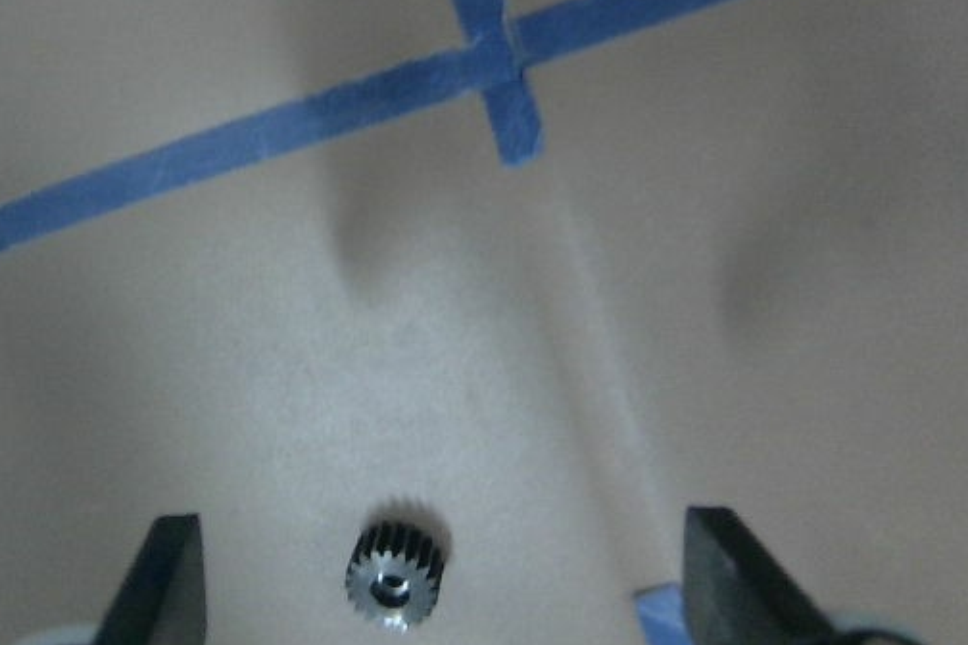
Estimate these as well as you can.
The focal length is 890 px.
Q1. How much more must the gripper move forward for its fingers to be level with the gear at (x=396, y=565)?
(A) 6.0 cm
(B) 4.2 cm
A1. (B)

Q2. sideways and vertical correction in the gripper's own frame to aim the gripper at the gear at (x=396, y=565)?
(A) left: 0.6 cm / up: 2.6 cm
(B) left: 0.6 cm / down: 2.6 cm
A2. (B)

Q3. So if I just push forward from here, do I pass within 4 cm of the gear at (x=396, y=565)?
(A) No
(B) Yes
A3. (B)

